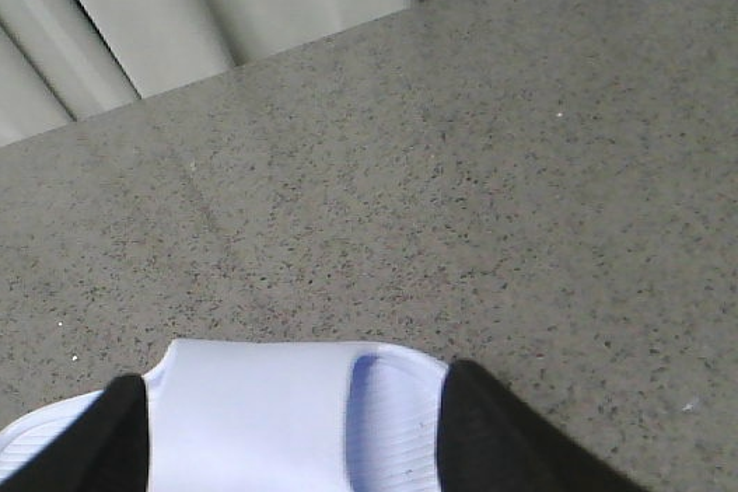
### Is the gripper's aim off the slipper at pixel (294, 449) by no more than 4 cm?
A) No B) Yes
A

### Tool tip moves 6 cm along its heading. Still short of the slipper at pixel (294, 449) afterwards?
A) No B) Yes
B

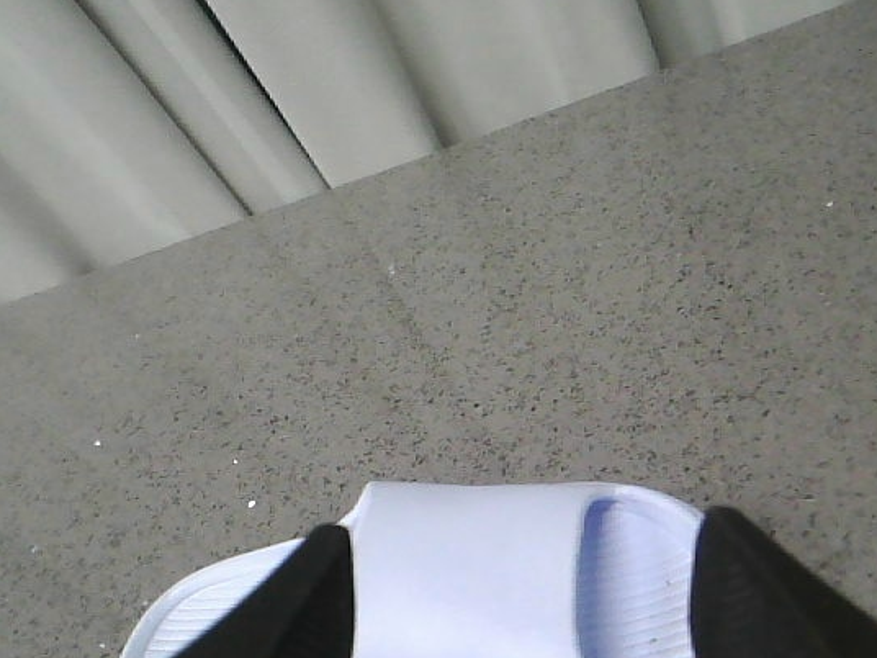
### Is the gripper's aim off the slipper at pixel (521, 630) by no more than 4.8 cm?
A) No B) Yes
A

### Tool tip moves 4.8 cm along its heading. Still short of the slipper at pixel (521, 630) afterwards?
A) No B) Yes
B

